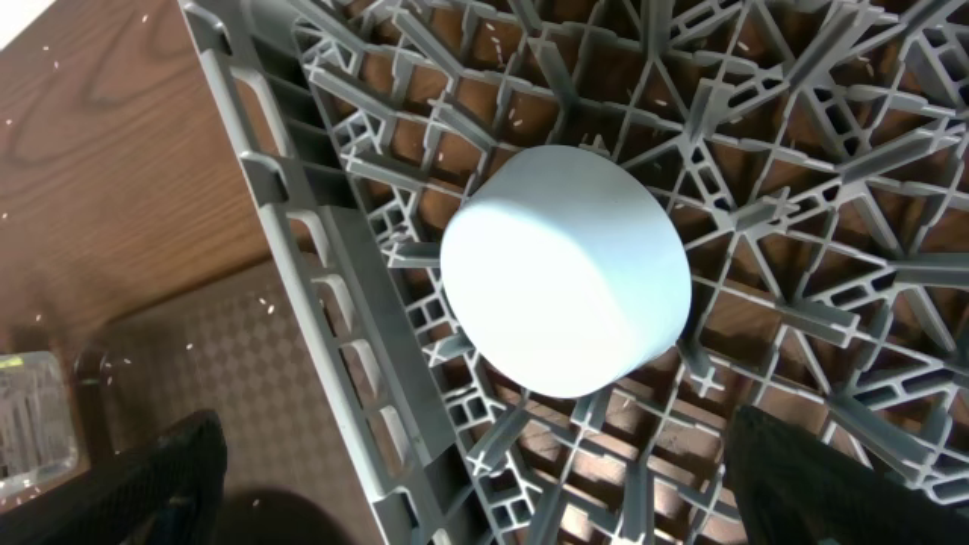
Give me the width of the cup, please. Answer: 4.1 inches
From this vantage point, how far off is the cup? Answer: 7.4 inches
